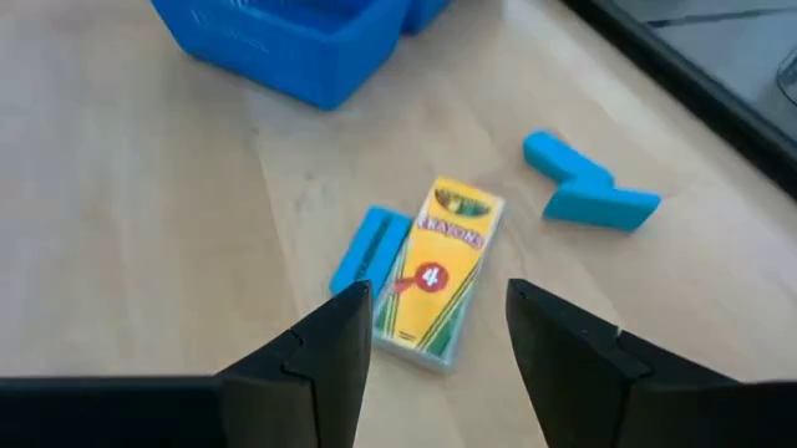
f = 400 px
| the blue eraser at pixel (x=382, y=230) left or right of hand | left |
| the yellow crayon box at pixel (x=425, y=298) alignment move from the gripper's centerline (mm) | left: 0 / down: 32 |
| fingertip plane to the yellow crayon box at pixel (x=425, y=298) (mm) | 52 |
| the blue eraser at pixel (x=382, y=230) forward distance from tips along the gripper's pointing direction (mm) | 84 |
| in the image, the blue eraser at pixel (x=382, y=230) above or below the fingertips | above |
